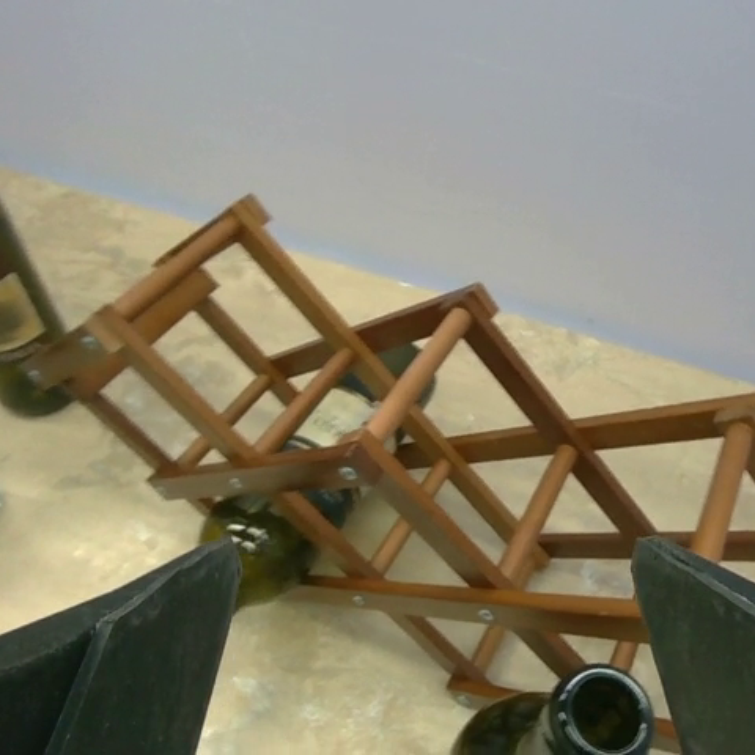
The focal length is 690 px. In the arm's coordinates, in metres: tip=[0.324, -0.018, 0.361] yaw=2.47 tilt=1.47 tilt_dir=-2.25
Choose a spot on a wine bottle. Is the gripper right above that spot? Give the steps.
Wine bottle: at (279, 554)
Going straight down, the gripper lands: below the image
Gap right in the image ≈ -0.083 m
Gap up in the image ≈ 0.132 m
Image right, in the arm's axes = (cos(yaw), sin(yaw)) = (cos(2.47), sin(2.47)) = (-0.783, 0.622)
Image up, in the arm's axes = (-sin(yaw), cos(yaw)) = (-0.622, -0.783)
Move = gap right × image right + gap up × image up = -0.083 × (-0.783, 0.622) + 0.132 × (-0.622, -0.783) = (-0.017, -0.155) m
New position = tip + move = (0.324, -0.018) + (-0.017, -0.155) = (0.307, -0.173) m
Length of the move = √((-0.017)² + (-0.155)²) = 0.156 m
Lined up (within 0.02 m)? 0.156 ≥ 0.02, so no
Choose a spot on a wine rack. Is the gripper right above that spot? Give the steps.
Wine rack: at (107, 346)
Going straight down, the gripper lands: below the image
Gap right in the image ≈ -0.158 m
Gap up in the image ≈ 0.172 m
Image right, in the arm's axes = (cos(yaw), sin(yaw)) = (cos(2.47), sin(2.47)) = (-0.783, 0.622)
Image up, in the arm's axes = (-sin(yaw), cos(yaw)) = (-0.622, -0.783)
Move = gap right × image right + gap up × image up = -0.158 × (-0.783, 0.622) + 0.172 × (-0.622, -0.783) = (0.017, -0.233) m
New position = tip + move = (0.324, -0.018) + (0.017, -0.233) = (0.341, -0.251) m
Length of the move = √(0.017² + (-0.233)²) = 0.234 m
Lined up (within 0.02 m)? 0.234 ≥ 0.02, so no
